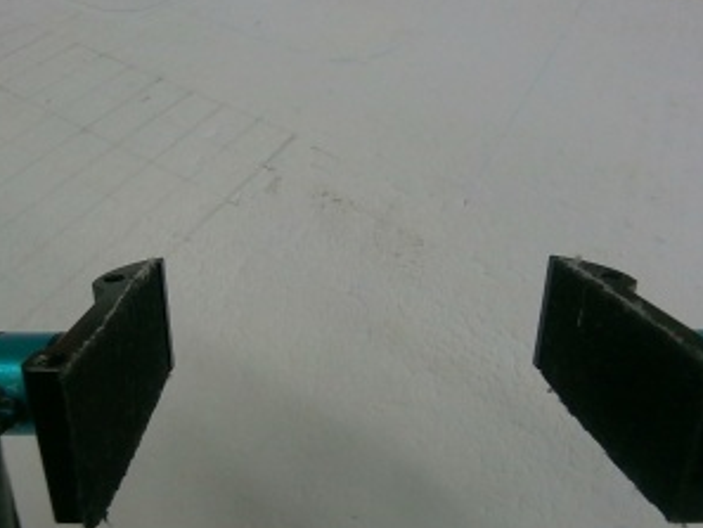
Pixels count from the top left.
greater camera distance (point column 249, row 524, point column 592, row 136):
point column 592, row 136
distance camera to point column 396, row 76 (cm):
26
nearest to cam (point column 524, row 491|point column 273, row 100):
point column 524, row 491
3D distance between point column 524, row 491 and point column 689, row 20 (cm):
31
